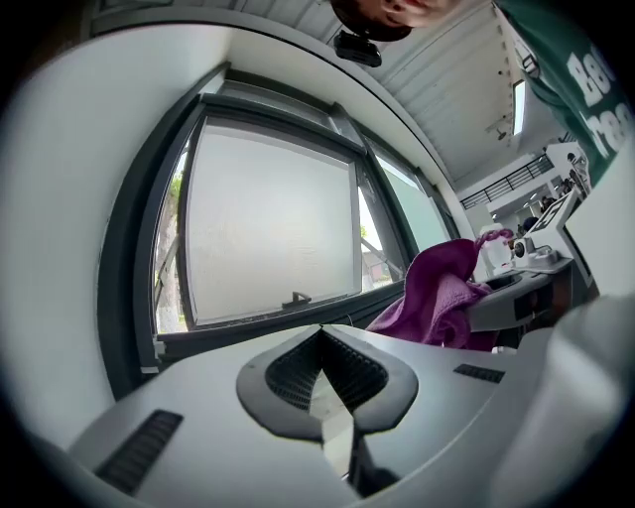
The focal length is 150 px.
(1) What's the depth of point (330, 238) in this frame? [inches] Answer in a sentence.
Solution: Point (330, 238) sits 27.4 inches from the camera.
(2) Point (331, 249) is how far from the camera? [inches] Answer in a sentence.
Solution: The photo places point (331, 249) at a depth of 27.2 inches.
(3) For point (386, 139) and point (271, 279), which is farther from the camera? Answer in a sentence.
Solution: Between point (271, 279) and point (386, 139), the one that lies farther from the camera is point (386, 139).
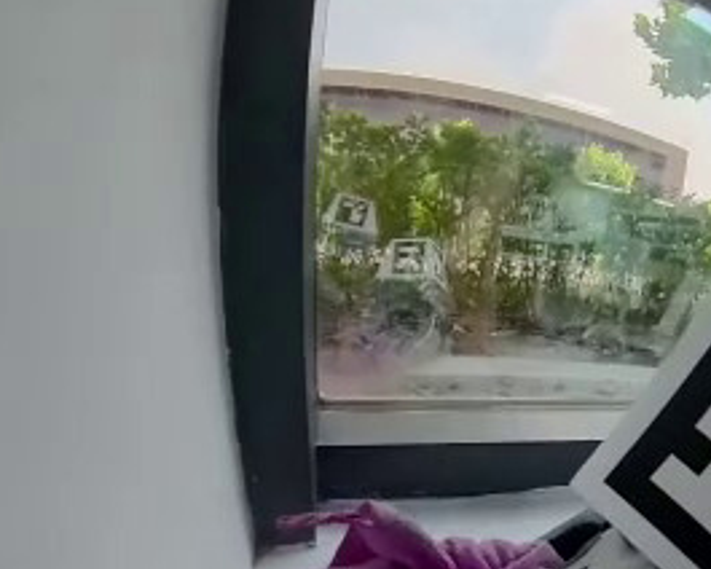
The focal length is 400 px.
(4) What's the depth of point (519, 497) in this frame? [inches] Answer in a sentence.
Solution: Point (519, 497) sits 11.3 inches from the camera.
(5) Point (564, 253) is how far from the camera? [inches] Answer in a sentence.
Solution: The photo places point (564, 253) at a depth of 14.5 inches.
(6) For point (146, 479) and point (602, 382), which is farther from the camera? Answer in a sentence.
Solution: Between point (602, 382) and point (146, 479), the one that lies farther from the camera is point (602, 382).
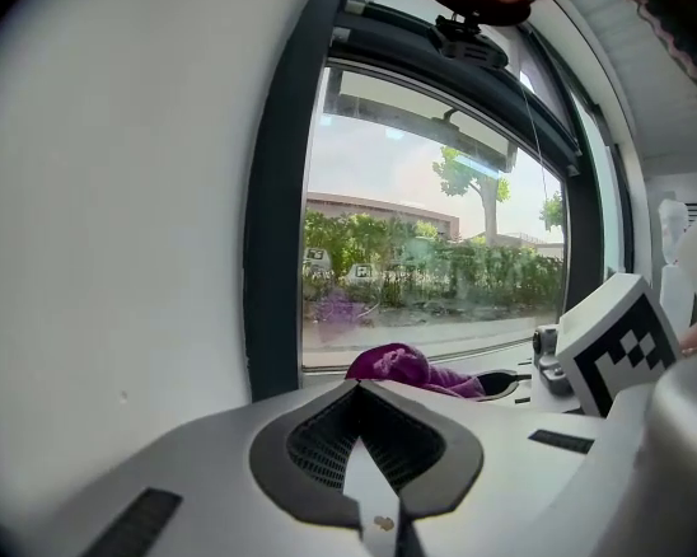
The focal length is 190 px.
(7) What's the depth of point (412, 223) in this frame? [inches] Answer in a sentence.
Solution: Point (412, 223) sits 13.0 inches from the camera.
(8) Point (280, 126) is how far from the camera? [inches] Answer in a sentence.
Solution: The photo places point (280, 126) at a depth of 5.2 inches.
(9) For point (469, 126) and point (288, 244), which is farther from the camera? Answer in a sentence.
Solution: Between point (288, 244) and point (469, 126), the one that lies farther from the camera is point (469, 126).
